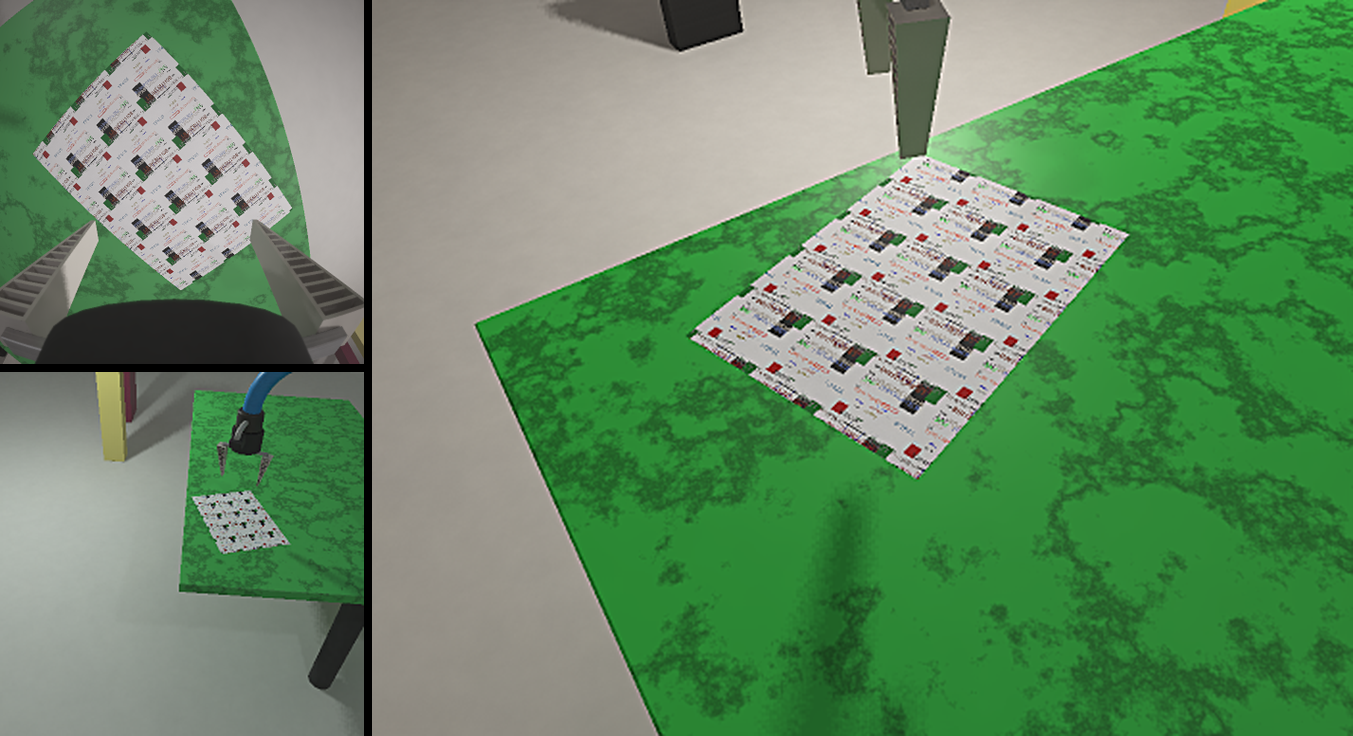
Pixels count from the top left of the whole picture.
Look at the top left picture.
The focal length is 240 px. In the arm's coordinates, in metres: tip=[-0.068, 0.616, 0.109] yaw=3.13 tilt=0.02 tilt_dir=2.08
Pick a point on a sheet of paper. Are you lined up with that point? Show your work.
Sheet of paper: pixel (161, 166)
Going straight down, the gripper lands at: (172, 169)
Gap right in the image: about -0.014 m
Gap up in the image: about 0.004 m
Image right, in the arm's axes = (cos(yaw), sin(yaw)) = (cos(3.13), sin(3.13)) = (-1.000, 0.012)
Image up, in the arm's axes = (-sin(yaw), cos(yaw)) = (-0.012, -1.000)
Move = gap right * image right + gap up * image up = -0.014 * (-1.000, 0.012) + 0.004 * (-0.012, -1.000) = (0.014, -0.004) m
Target = tip + move = (-0.068, 0.616) + (0.014, -0.004) = (-0.054, 0.612) m
Length of the move = sqrt(0.014^2 + (-0.004)^2) = 0.015 m
Lined up (within 0.02 m)? 0.015 < 0.02, so yes
